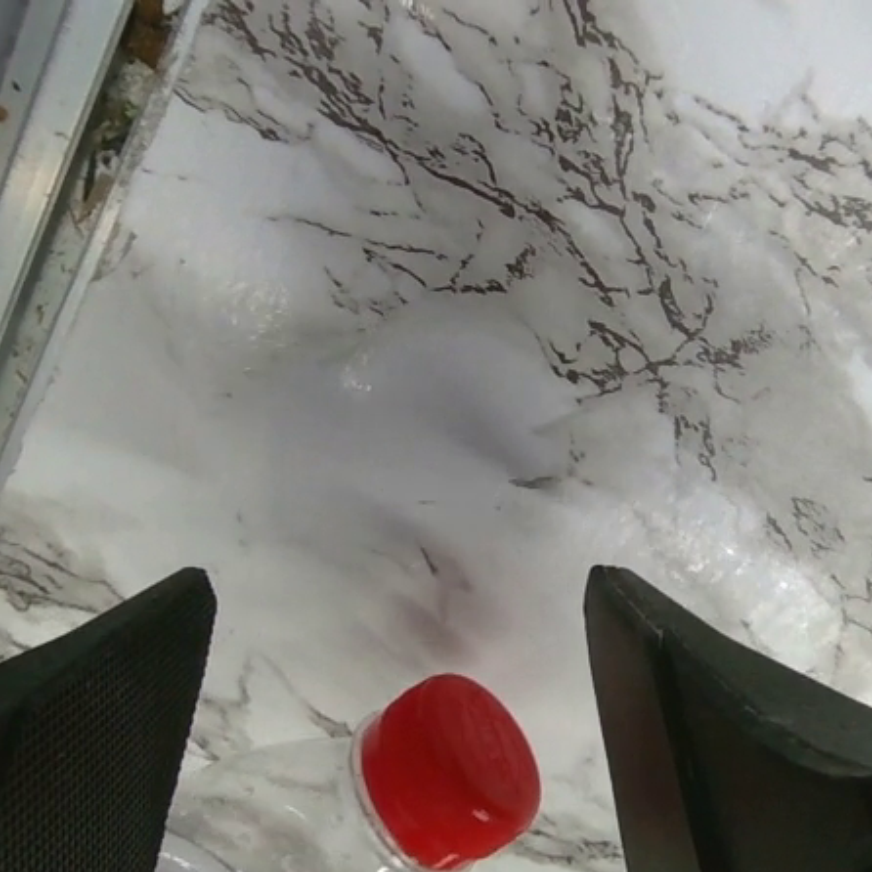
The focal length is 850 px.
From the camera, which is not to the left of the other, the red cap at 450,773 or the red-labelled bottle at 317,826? the red cap
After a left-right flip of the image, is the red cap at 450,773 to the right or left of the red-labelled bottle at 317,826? left
